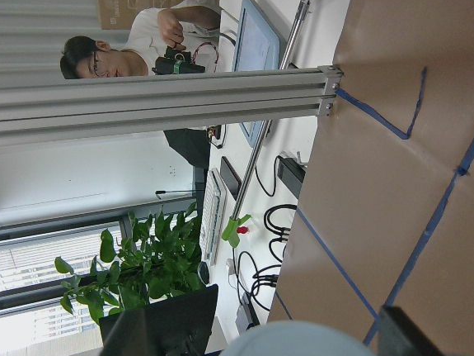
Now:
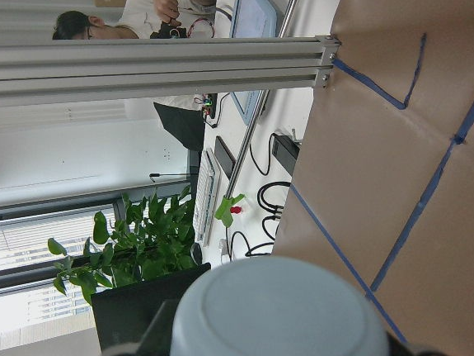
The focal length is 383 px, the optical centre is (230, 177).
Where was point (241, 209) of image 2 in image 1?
[247, 229]
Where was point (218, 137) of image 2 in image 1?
[223, 157]
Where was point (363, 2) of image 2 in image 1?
[364, 34]
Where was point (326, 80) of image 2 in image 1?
[330, 109]
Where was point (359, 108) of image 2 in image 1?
[362, 136]
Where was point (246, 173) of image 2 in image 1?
[252, 194]
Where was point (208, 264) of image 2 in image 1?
[215, 286]
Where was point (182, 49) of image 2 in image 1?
[189, 84]
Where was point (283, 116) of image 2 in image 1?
[288, 139]
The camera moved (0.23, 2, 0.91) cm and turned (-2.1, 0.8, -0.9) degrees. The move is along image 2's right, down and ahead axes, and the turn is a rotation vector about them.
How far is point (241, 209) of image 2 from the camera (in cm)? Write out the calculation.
Match in image 1: (247, 229)
Lens distortion: small
Without the rotation = (247, 229) rotated by (2.1, -0.8, 0.9) degrees = (241, 215)
Shift in y = 215 - 209 = 6 px, too small to triangulate
Depth by eye ≈ 115.0 cm
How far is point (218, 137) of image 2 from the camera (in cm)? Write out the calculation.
Match in image 1: (223, 157)
Lens distortion: small
Without the rotation = (223, 157) rotated by (2.1, -0.8, 0.9) degrees = (218, 143)
Shift in y = 143 - 137 = 6 px, too small to triangulate
Depth by eye ≈ 123.7 cm
